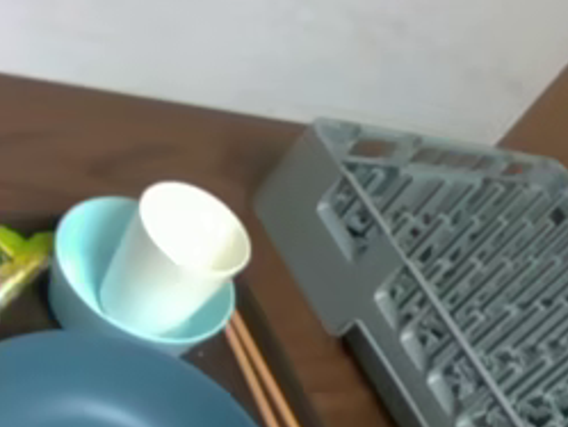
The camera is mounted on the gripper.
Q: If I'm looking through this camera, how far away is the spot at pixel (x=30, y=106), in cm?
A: 62.4
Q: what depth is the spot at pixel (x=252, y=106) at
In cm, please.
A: 79.7
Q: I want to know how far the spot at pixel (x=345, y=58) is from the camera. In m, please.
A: 0.810
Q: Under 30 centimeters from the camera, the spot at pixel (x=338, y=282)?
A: no
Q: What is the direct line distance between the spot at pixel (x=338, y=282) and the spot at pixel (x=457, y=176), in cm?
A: 25.4
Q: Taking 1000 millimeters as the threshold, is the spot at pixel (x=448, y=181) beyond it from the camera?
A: no
